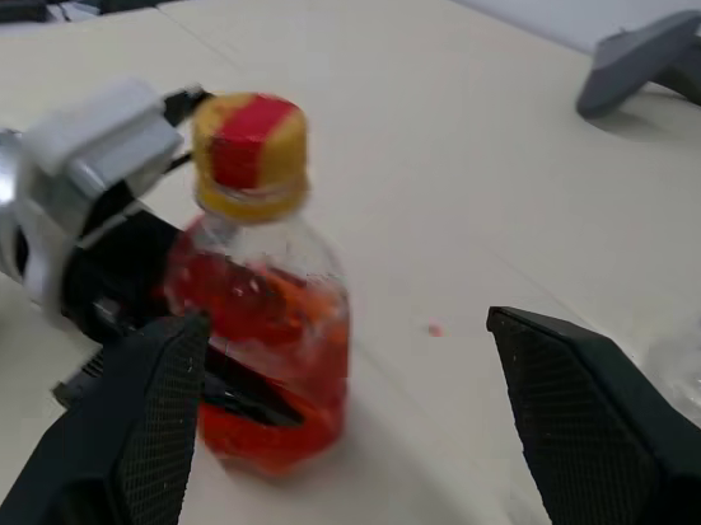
<question>Looking at this photo, what's the depth of the bottle near (248,263)?</question>
<answer>Its depth is about 153 millimeters.</answer>
<question>Quick check: width of the cap?</question>
<answer>Just about 30 millimeters.</answer>
<question>How far away from the viewer does the cap sit?</question>
<answer>Somewhere near 125 millimeters.</answer>
